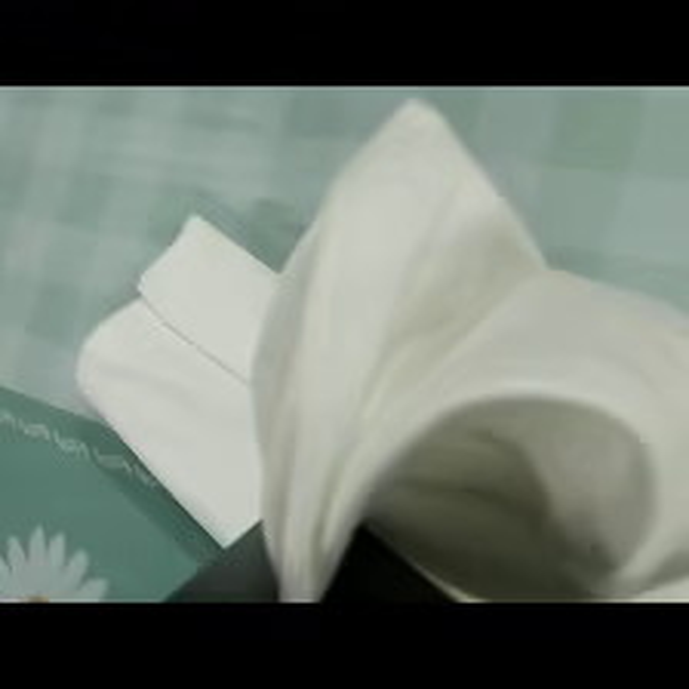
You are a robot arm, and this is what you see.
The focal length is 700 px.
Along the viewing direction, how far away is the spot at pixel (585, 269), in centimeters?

34.0

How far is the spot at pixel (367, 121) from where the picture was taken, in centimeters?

41.2

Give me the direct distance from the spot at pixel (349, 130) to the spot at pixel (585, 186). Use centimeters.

14.1

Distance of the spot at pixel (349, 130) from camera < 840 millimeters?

yes

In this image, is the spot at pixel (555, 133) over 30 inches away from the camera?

no

